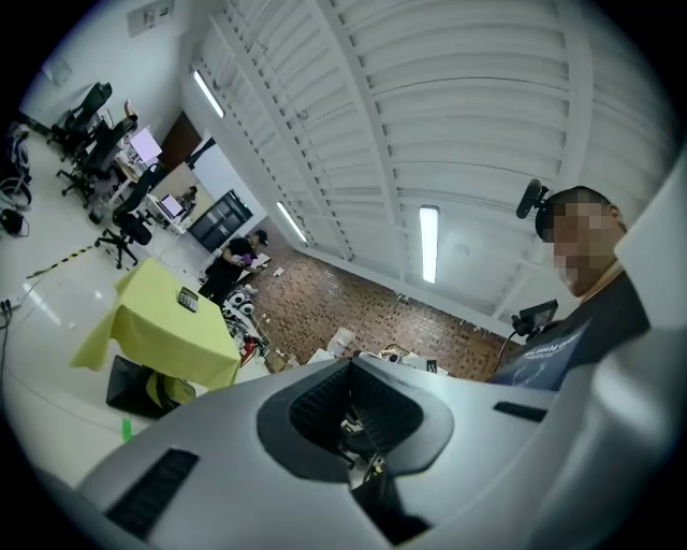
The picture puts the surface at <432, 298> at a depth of 2.6 m.
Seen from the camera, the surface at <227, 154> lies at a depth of 2.9 m.
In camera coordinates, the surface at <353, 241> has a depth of 3.5 m.
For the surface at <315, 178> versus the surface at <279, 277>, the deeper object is the surface at <279, 277>.
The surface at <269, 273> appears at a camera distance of 4.8 m.
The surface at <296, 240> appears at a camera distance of 4.9 m.
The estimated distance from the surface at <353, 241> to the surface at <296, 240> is 2.3 m.
